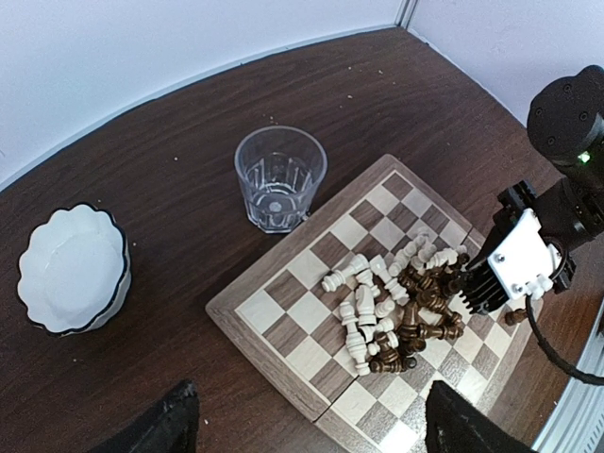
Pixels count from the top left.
Pick whichever of the white wavy-edged bowl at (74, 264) and the board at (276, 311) is closer to the fingertips.
Answer:
board
